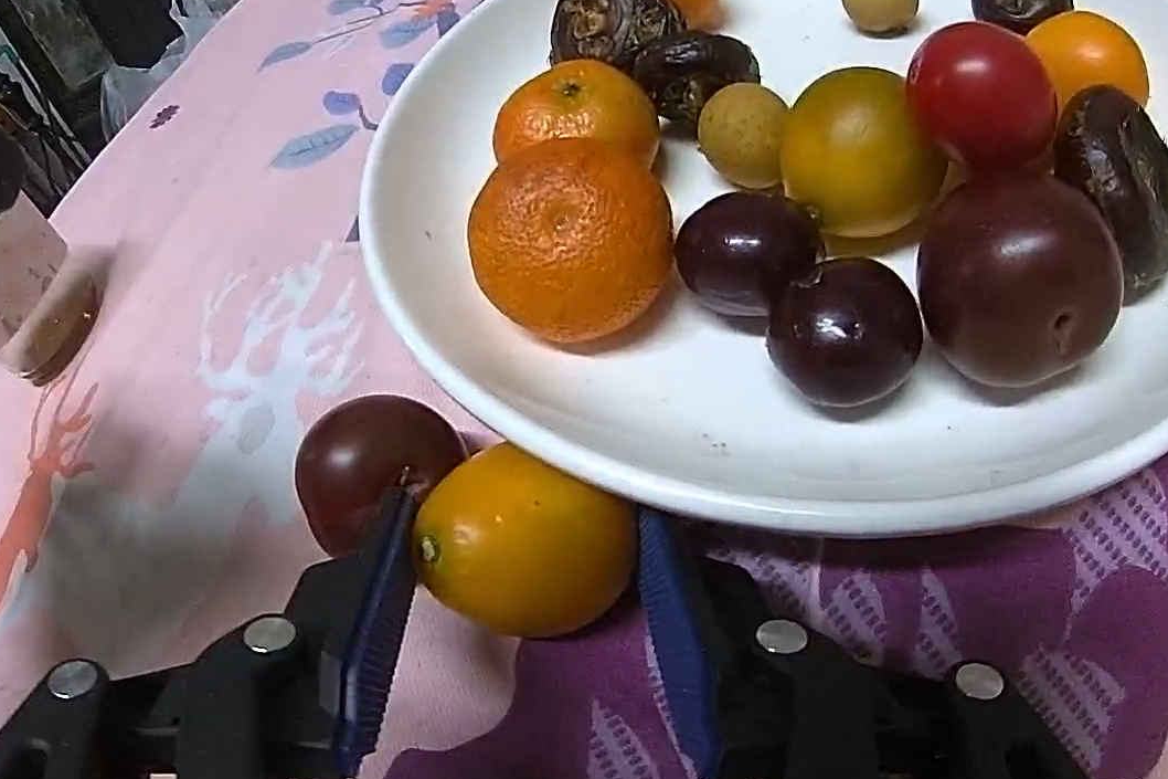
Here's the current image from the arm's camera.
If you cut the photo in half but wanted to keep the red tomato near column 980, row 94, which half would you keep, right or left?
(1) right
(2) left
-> 1
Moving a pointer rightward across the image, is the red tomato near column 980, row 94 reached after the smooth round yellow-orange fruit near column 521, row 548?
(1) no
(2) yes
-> 2
